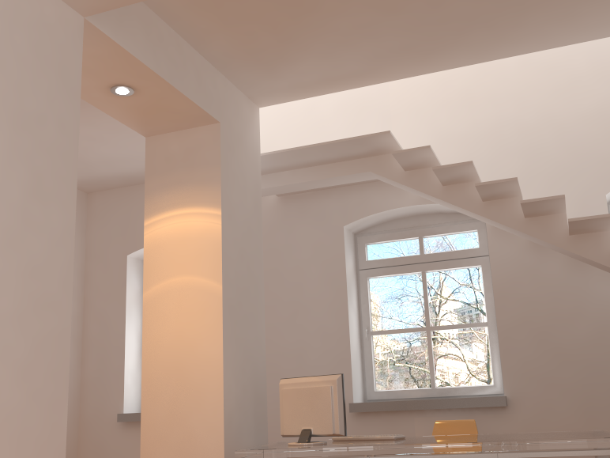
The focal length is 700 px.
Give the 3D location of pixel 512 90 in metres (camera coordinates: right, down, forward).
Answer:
(1.87, -1.25, 6.32)

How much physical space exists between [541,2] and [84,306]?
5.40 meters

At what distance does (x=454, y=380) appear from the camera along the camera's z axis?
26.2ft

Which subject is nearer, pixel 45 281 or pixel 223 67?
pixel 45 281

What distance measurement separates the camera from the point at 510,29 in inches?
187

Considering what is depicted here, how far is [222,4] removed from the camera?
170 inches

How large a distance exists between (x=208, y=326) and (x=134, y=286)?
298 cm

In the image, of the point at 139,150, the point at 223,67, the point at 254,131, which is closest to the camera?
the point at 223,67

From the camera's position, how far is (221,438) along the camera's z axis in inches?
178

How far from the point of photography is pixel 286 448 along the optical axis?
157 inches

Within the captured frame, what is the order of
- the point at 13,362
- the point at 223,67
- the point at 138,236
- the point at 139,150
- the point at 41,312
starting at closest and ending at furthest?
the point at 13,362 < the point at 41,312 < the point at 223,67 < the point at 139,150 < the point at 138,236

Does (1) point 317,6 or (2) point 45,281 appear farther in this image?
(1) point 317,6

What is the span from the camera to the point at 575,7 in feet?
14.8

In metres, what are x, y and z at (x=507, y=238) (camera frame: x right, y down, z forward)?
(1.75, 0.08, 6.04)

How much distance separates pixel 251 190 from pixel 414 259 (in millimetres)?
1971

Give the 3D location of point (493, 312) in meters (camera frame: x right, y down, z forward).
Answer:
(1.69, 0.75, 6.27)

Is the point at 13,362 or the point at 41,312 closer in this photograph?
the point at 13,362

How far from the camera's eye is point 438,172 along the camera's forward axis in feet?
17.5

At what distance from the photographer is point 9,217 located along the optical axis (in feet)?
9.80

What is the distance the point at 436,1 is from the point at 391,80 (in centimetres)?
107

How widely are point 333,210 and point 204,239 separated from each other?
6.75ft

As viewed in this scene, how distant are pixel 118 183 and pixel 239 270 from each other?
9.82ft

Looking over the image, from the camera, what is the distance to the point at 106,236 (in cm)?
757
